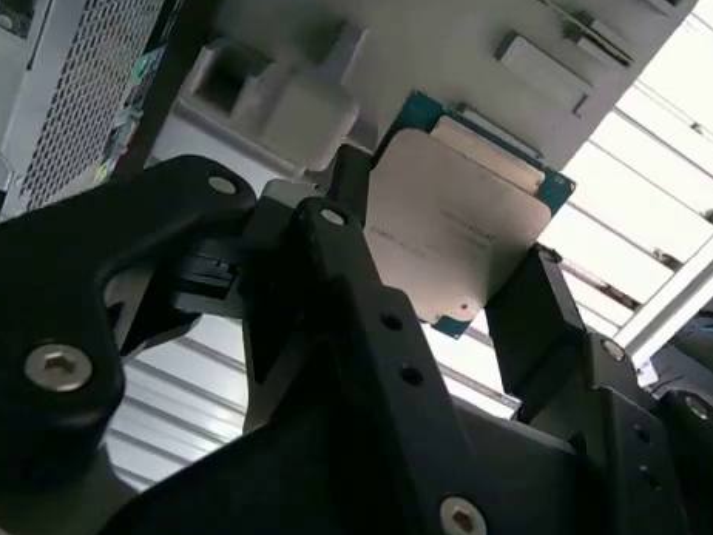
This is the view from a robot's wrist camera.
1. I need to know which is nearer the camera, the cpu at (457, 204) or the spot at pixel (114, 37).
The cpu at (457, 204).
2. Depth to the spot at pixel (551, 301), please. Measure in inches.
Approx. 5.1 inches.
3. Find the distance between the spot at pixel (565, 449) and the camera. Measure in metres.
Approx. 0.089 metres.
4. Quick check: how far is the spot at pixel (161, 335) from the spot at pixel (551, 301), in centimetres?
Approx. 7.9 centimetres.
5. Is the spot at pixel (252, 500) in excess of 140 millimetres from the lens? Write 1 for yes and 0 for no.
0
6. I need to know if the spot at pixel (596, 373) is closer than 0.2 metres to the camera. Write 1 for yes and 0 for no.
1
